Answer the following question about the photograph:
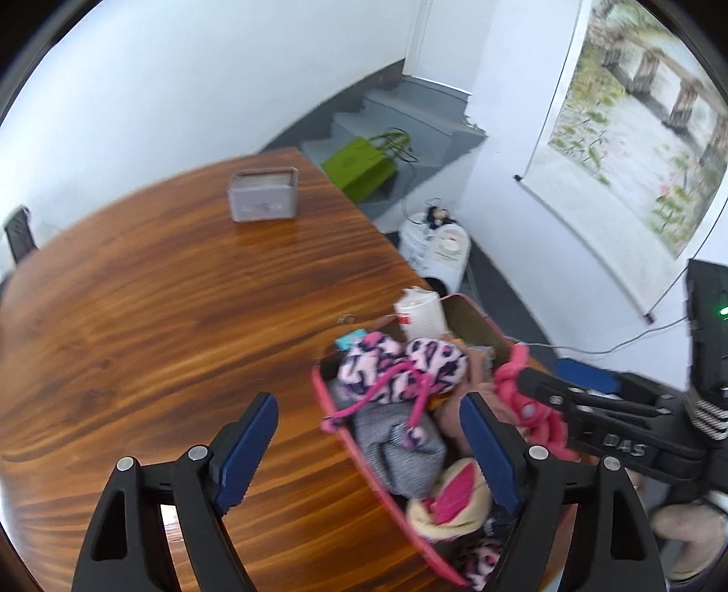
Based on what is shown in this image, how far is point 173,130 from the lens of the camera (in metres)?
1.084

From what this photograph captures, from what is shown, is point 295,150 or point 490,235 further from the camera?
point 490,235

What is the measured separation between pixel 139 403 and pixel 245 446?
9.94 inches

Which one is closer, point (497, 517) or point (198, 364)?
point (497, 517)

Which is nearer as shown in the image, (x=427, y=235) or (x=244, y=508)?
(x=244, y=508)

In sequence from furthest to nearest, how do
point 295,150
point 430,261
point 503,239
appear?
point 503,239, point 295,150, point 430,261

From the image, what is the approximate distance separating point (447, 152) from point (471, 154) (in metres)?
0.140

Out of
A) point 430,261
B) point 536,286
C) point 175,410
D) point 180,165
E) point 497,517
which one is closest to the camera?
point 497,517

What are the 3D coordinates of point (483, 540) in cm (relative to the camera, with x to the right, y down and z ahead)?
(8.9, 16.9, 15.3)

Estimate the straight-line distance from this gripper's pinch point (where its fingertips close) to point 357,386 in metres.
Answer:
0.051

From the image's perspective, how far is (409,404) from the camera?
0.607 feet

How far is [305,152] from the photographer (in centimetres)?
149.2

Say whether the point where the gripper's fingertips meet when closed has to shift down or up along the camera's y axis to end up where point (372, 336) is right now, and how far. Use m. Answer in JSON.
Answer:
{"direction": "up", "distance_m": 0.023}

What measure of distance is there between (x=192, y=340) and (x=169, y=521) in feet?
0.657

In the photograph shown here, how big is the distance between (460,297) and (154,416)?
34.7 centimetres

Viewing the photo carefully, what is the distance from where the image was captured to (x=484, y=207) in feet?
3.978

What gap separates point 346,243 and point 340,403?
0.256 metres

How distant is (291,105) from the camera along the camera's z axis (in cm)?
133.4

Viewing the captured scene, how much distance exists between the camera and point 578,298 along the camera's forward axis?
859 millimetres

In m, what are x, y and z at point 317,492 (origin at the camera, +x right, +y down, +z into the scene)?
(-0.044, 0.148, 0.206)

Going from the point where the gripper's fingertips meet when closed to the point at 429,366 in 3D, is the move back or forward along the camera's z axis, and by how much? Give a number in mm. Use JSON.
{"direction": "forward", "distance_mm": 47}

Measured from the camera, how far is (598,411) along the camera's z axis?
0.311 ft

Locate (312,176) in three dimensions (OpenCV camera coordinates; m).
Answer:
(-0.118, -0.301, 0.527)

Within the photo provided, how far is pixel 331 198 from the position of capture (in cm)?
47.8

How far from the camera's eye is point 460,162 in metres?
1.128

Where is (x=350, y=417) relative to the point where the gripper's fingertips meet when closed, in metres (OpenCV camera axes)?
(-0.013, 0.036, 0.064)

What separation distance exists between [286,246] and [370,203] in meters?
0.893
